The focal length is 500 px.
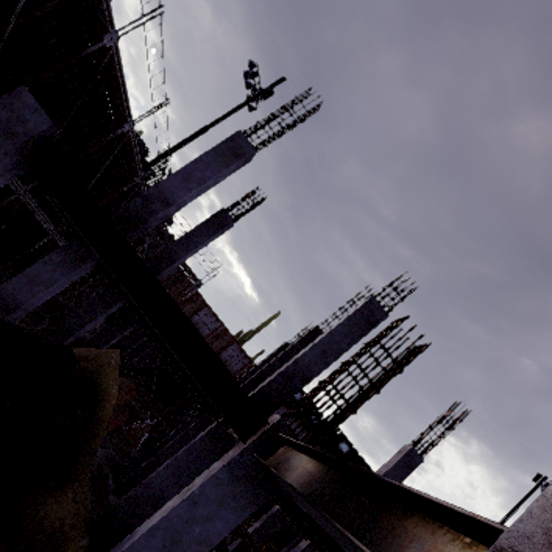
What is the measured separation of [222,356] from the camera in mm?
42318

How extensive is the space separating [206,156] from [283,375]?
529 centimetres

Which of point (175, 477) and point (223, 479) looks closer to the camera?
point (223, 479)

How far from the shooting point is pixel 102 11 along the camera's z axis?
1210 cm

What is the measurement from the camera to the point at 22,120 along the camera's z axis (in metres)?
5.97

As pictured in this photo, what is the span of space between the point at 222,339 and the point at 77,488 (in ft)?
109

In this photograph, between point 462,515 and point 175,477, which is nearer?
point 462,515

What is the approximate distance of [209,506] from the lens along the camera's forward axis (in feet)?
17.5

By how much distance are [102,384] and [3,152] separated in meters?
6.89

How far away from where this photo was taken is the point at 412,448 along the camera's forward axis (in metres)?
16.0

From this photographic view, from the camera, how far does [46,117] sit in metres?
6.03

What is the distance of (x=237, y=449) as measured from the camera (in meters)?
5.72

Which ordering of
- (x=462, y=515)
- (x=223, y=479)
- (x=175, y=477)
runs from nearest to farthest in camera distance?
(x=462, y=515) < (x=223, y=479) < (x=175, y=477)

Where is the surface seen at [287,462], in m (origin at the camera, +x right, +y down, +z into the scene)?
(0.11, 1.88, 4.88)

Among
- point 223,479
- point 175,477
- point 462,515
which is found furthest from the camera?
point 175,477

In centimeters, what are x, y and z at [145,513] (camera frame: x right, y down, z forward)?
(-263, 479, 965)

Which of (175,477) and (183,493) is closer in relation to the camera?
(183,493)

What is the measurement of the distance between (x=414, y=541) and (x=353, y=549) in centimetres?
39

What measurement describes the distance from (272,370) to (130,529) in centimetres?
710

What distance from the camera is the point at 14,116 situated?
19.6 feet

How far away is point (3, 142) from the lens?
19.2 feet

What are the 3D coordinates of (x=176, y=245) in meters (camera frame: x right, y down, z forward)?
(-3.24, -0.92, 16.16)

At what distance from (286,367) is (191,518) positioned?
5742 mm
